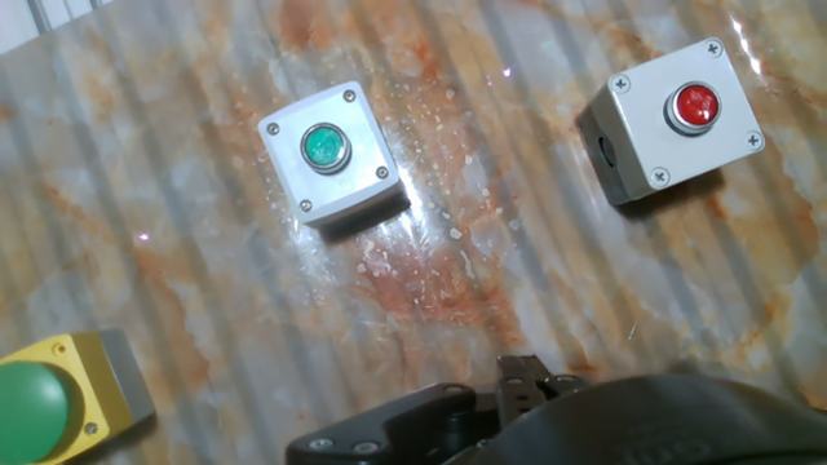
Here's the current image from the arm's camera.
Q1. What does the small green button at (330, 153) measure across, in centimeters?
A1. 3.0 cm

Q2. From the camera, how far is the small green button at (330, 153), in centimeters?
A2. 35.2 cm

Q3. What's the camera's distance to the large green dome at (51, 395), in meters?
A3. 0.341 m

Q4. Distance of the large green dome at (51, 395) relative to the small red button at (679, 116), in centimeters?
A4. 39.8 cm

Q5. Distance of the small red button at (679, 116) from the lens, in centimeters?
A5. 33.7 cm

